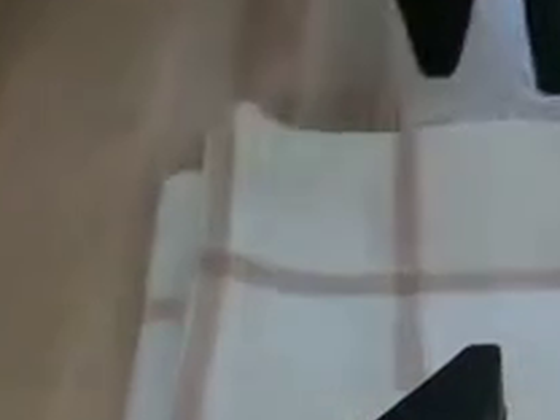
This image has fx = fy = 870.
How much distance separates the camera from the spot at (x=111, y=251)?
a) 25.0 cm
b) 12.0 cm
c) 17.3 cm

a

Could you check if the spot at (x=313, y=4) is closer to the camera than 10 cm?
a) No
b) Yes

a

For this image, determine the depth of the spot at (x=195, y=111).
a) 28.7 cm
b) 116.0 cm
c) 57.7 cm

a

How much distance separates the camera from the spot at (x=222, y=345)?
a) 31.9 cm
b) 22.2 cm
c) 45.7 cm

b

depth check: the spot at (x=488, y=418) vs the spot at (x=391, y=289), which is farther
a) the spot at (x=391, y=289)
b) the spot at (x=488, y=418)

a

